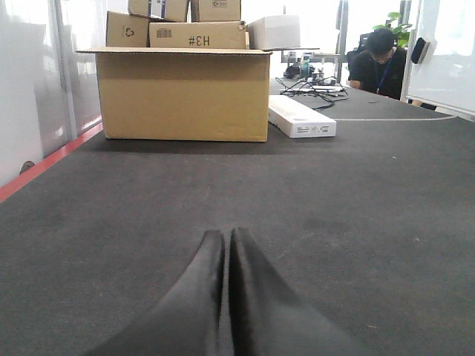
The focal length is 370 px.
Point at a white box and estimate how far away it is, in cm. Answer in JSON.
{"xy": [272, 33], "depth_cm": 84.7}
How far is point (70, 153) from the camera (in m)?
0.884
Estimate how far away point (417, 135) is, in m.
1.089
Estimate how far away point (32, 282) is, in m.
0.408
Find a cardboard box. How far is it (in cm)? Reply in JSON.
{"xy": [160, 93], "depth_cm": 95.3}
